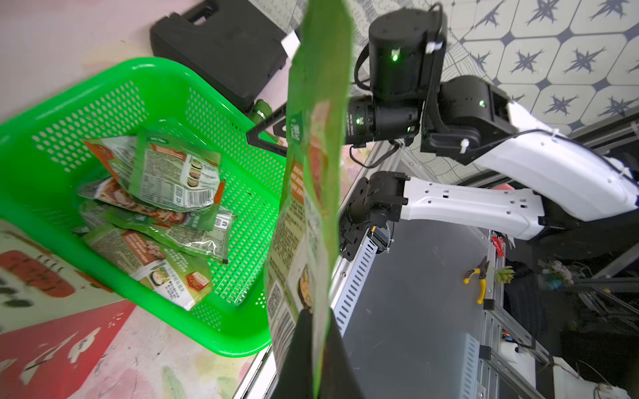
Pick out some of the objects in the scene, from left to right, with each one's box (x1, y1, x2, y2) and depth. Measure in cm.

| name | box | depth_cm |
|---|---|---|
| green plastic basket | [0, 58, 285, 356] | 28.8 |
| black plastic case | [150, 0, 287, 113] | 44.7 |
| yellow pliers | [464, 256, 489, 305] | 67.7 |

